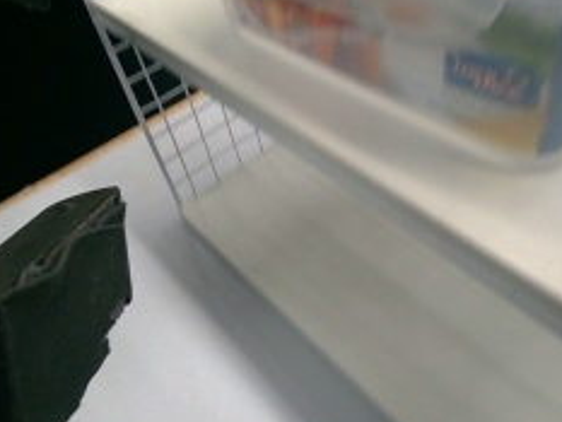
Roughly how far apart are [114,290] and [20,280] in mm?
22

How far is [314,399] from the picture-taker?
0.335 metres

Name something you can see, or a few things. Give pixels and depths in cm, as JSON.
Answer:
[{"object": "large box", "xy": [428, 10], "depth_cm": 14.6}]

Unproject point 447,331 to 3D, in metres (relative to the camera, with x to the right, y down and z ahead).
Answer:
(0.106, 0.076, 0.331)

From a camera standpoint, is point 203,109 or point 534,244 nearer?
point 534,244

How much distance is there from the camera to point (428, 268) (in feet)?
1.196

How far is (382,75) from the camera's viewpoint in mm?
184

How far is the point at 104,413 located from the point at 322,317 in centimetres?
15.6

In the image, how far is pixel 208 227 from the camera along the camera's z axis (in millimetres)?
435

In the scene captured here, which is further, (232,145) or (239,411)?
(232,145)

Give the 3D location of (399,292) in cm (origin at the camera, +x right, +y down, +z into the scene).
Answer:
(8.1, 5.5, 35.7)

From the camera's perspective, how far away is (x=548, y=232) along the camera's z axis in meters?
0.143

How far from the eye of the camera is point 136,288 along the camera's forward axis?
42.5cm

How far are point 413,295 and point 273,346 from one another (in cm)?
10.1

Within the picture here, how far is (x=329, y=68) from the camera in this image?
0.686ft

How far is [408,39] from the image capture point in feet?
0.527

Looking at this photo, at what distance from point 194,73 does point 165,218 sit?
0.242m

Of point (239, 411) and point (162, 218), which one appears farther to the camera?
point (162, 218)
